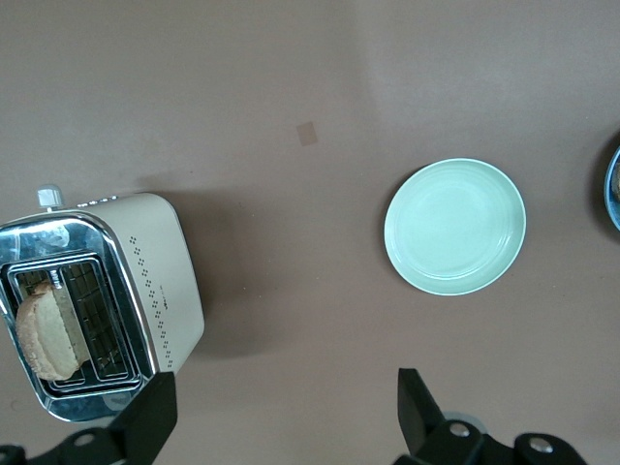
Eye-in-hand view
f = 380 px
Query: Fill the blank with right or left so the sentence is correct for the camera view: 'The gripper is not to the ___ of the toaster.'
Result: left
Query: To drop the toaster out of the shot soonest, which way should the camera pan, left or right?
Result: right
